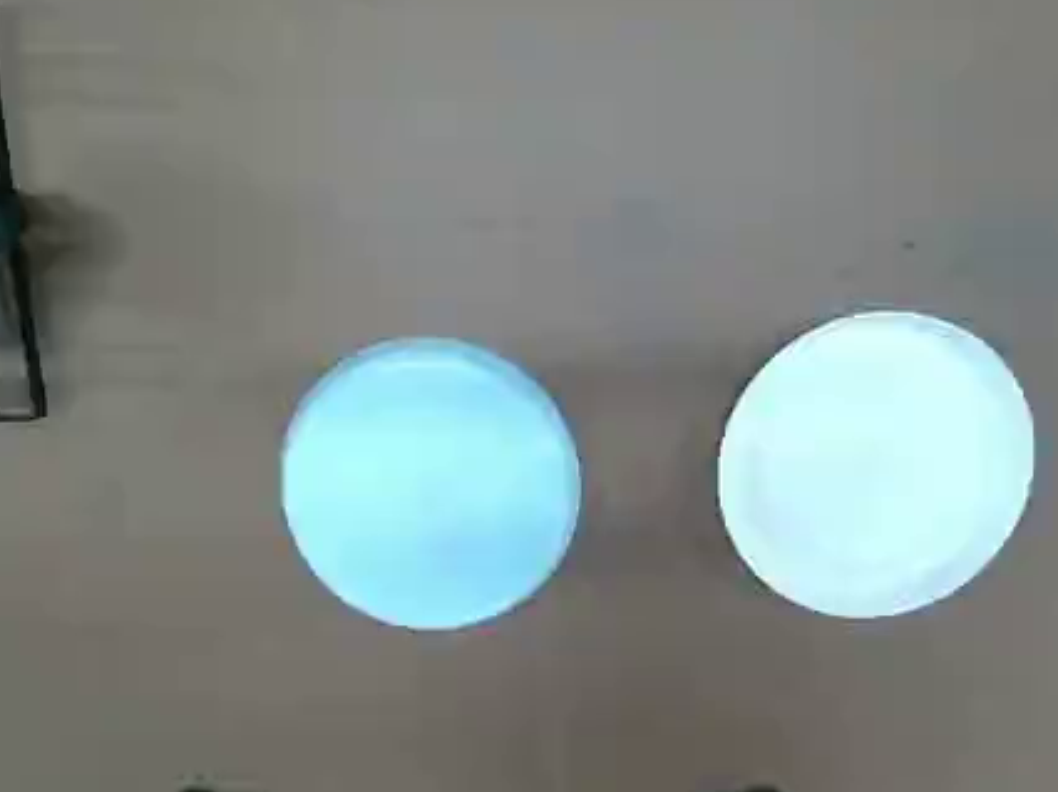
Input: What's the minimum gripper opening that fits around the white plate at pixel x=880, y=465?
(A) 188 mm
(B) 303 mm
(C) 488 mm
Output: (A) 188 mm
Input: How far from the camera would you say the blue plate at pixel x=430, y=480 is?
(A) 558 mm
(B) 992 mm
Output: (A) 558 mm
